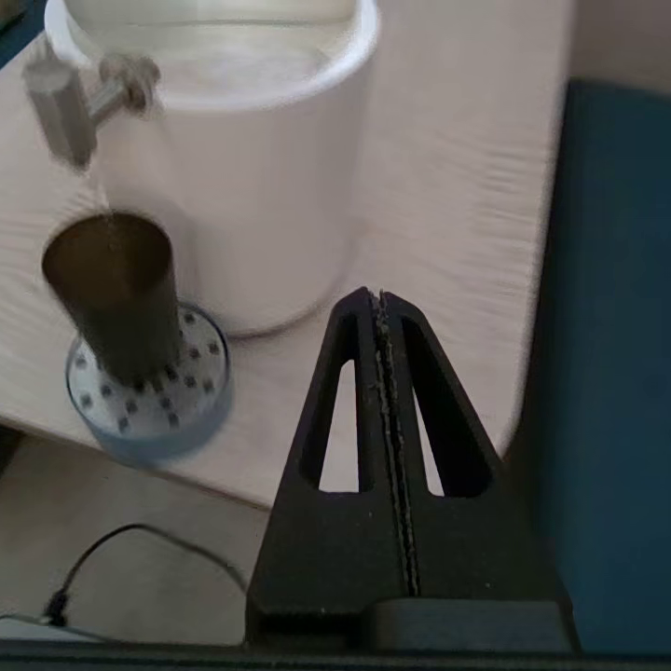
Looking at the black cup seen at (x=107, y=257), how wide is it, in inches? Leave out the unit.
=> 2.7
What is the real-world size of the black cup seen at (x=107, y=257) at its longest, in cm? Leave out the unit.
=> 11.5
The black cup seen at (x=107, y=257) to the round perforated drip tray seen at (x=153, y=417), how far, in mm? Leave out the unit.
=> 118
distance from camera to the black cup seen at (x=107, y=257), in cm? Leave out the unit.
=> 38.3
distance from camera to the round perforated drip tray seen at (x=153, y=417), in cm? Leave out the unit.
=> 42.4
